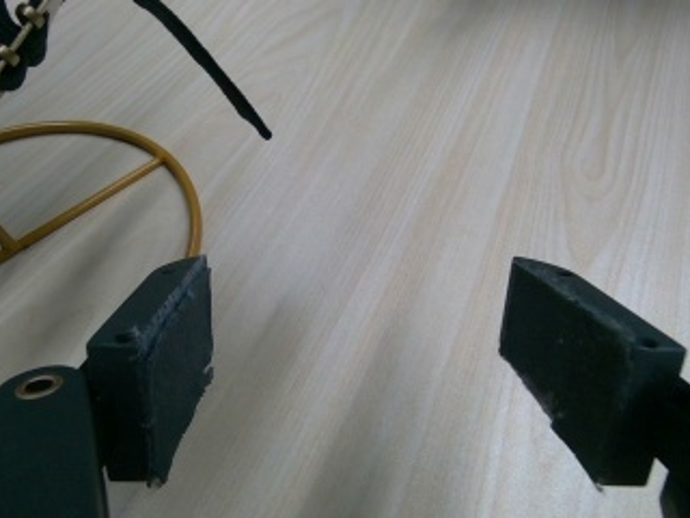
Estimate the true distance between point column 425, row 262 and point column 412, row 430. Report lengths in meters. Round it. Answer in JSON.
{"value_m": 0.07}
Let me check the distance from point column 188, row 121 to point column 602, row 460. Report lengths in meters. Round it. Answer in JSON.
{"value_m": 0.23}
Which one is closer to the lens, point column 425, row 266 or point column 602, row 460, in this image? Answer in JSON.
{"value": "point column 602, row 460"}
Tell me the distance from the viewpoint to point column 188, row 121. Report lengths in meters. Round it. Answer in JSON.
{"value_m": 0.24}
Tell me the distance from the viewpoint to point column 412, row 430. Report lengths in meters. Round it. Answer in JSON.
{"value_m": 0.15}
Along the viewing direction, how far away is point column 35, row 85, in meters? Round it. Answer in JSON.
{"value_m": 0.25}
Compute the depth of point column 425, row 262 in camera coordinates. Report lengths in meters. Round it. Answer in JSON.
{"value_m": 0.19}
